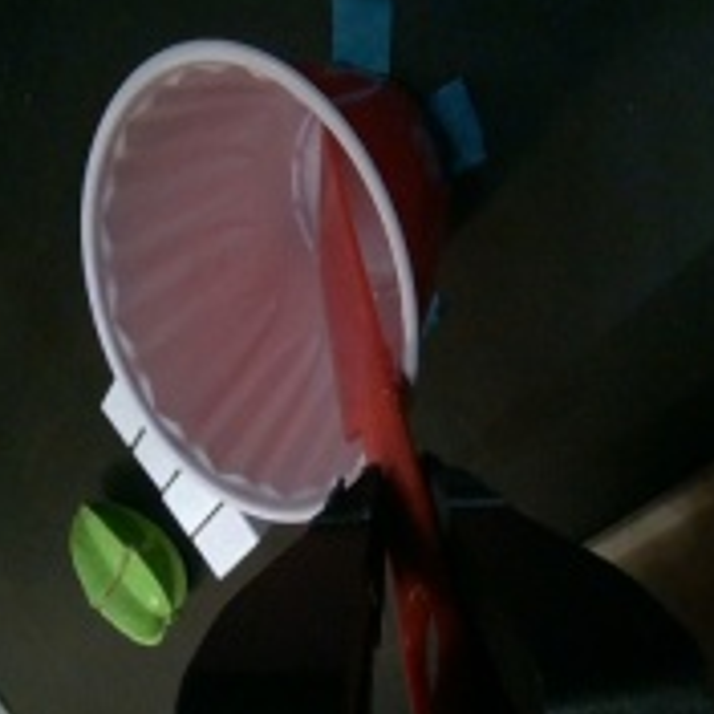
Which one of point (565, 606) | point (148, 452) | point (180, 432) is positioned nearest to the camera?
point (565, 606)

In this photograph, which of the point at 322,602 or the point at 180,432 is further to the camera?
the point at 180,432

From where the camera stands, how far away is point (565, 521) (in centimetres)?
23.7

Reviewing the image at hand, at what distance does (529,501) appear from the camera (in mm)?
242

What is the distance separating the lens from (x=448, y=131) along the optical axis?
216mm

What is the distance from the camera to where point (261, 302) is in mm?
208

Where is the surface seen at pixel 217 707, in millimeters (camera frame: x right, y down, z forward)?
(-16, 30, 71)

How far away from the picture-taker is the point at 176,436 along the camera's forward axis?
0.612 feet

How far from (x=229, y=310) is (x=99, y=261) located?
42 millimetres

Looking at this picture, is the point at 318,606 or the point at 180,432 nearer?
the point at 318,606

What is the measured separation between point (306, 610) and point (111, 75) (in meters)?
0.238

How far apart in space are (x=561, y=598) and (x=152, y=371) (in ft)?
0.446

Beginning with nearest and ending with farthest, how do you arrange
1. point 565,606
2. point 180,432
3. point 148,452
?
point 565,606, point 180,432, point 148,452

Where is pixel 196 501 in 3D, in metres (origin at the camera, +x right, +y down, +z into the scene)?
(-0.075, 0.050, 0.297)

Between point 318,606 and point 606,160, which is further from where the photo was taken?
point 606,160

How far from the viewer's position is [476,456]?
0.810ft

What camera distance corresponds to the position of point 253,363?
0.202 m

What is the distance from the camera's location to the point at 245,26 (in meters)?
0.239

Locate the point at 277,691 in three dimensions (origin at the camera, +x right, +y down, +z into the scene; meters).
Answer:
(-0.009, 0.029, 0.072)

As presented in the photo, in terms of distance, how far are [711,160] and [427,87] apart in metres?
0.089

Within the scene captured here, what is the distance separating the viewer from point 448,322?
0.237 meters

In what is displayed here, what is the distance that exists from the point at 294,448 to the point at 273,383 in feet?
0.065

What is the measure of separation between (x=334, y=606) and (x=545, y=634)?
0.093 feet
